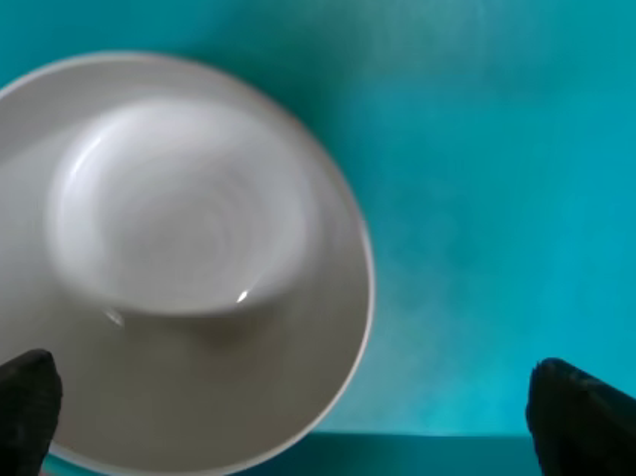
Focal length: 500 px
> How far is the fingertip position from the pale grey bowl near 145,245? Roughly is fine. Don't use digits.
Four inches
